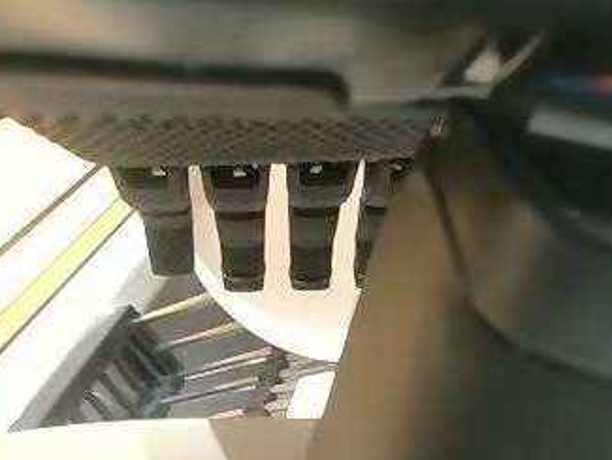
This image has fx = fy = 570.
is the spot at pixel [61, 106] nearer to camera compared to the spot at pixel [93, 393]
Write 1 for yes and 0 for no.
1
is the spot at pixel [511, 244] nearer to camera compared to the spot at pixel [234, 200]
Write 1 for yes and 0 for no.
1
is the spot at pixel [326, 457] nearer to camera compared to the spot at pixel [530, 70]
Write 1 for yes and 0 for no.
0
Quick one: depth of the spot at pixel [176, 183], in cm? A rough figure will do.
12 cm
